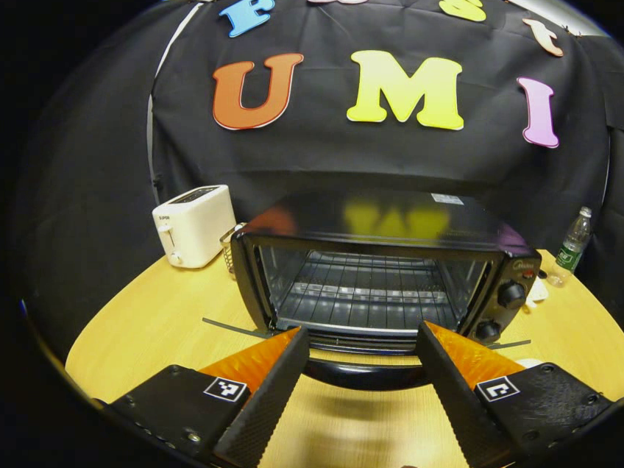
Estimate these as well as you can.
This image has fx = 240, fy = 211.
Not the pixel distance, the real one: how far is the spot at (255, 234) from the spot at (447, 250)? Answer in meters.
0.179 m

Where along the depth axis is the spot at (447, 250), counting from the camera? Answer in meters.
0.176 m

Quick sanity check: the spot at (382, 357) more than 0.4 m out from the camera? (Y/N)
N

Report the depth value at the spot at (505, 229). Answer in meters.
0.199 m

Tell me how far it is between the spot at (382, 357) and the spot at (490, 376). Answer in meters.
0.229 m

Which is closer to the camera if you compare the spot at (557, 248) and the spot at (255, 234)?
the spot at (255, 234)

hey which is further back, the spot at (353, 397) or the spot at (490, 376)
the spot at (353, 397)

